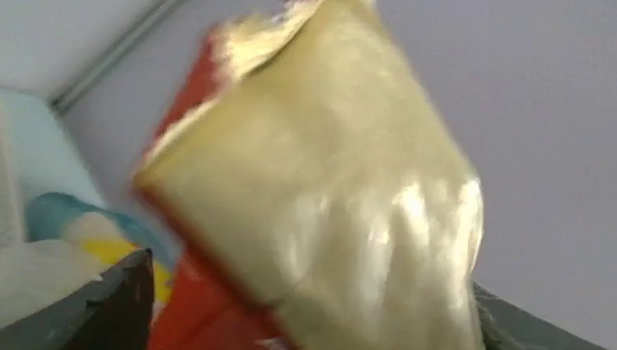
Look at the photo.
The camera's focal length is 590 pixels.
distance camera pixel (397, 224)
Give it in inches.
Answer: 3.3 in
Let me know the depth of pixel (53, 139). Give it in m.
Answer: 0.969 m
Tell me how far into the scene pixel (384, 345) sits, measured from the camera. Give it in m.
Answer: 0.081 m
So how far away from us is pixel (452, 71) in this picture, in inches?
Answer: 33.6 in
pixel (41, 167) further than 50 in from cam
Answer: No
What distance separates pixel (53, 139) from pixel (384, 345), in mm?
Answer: 995 mm
